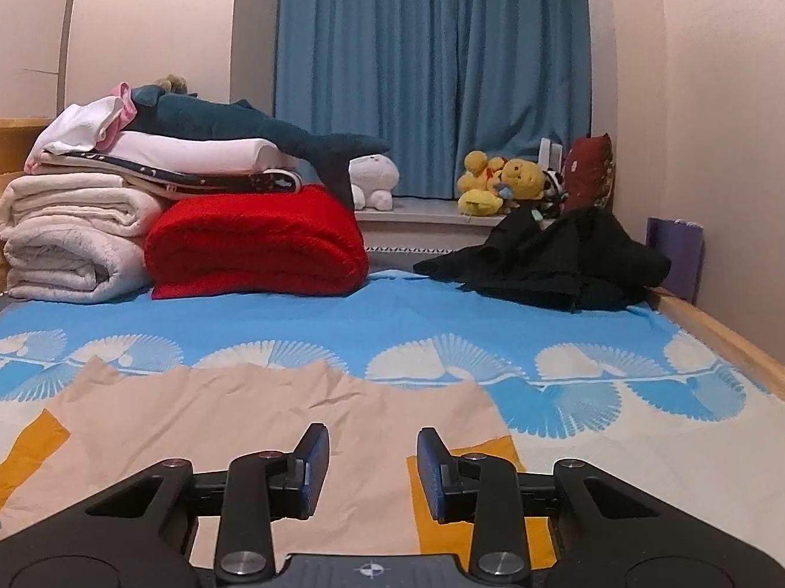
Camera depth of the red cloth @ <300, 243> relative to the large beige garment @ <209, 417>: farther.
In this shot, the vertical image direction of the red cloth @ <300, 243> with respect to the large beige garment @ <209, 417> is up.
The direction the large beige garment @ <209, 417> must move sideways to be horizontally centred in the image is right.
